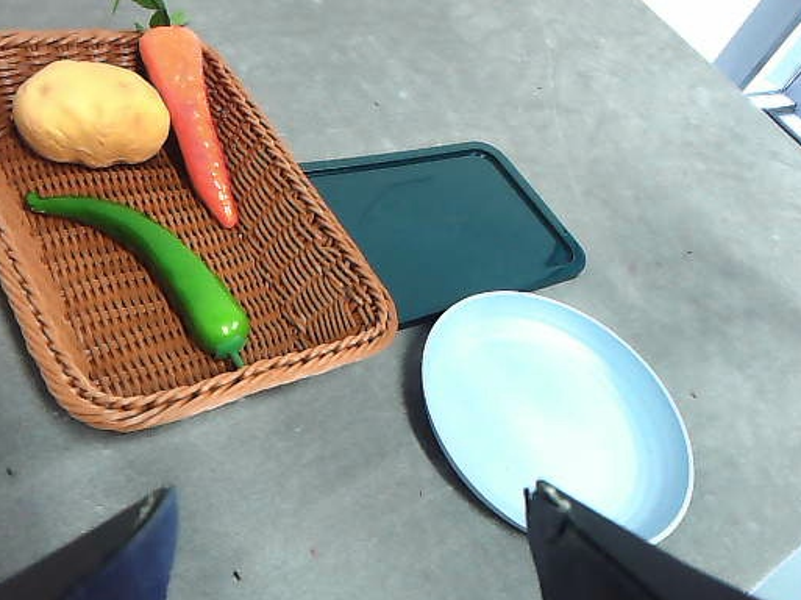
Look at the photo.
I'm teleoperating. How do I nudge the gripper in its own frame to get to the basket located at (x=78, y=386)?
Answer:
It's 124mm left, 49mm down and 180mm forward in the gripper's frame.
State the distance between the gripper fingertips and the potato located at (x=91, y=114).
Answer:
Looks like 375mm.
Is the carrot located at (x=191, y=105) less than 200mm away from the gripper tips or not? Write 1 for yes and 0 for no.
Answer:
0
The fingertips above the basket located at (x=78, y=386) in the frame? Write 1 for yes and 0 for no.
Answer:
0.
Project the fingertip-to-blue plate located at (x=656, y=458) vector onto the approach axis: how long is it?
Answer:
That'd be 312mm.
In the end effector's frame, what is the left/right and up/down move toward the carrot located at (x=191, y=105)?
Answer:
Shift 107mm left and 67mm up.
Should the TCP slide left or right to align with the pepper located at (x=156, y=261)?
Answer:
Left, that's it.
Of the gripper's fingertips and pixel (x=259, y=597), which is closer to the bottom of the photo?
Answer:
Pixel (x=259, y=597) is closer to the bottom edge than the gripper's fingertips.
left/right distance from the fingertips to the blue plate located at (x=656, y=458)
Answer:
Roughly 203mm right.
